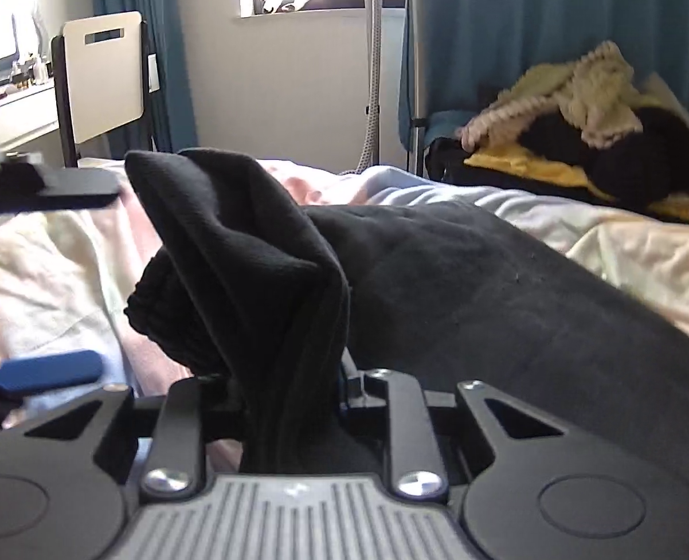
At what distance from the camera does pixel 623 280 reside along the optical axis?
0.34 m

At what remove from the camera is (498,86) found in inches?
48.98

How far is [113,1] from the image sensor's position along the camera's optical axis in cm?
133.5

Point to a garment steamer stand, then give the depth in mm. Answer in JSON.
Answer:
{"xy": [376, 30], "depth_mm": 1037}

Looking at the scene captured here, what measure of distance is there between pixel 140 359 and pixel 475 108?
4.395 ft

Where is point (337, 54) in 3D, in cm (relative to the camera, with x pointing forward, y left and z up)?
(140.2, 1.0, 81.5)

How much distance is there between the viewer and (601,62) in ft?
2.97

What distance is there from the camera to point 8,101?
2.796 ft

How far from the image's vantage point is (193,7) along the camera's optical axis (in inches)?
56.03

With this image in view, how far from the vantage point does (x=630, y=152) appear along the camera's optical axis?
0.81 meters

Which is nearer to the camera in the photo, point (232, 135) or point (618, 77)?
point (618, 77)

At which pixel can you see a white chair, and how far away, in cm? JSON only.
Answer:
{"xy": [104, 76], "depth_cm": 92.4}

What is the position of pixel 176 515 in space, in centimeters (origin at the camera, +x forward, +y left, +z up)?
(5.1, 2.3, -3.4)

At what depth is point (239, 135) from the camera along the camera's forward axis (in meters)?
1.69

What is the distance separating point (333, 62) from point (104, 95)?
0.83m

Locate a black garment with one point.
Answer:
(476, 288)

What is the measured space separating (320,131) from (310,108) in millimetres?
99

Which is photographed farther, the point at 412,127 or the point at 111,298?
the point at 412,127

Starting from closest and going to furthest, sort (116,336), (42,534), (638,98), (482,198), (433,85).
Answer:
(42,534), (116,336), (482,198), (638,98), (433,85)

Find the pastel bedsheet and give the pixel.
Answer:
(677, 277)

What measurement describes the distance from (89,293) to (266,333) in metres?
0.30
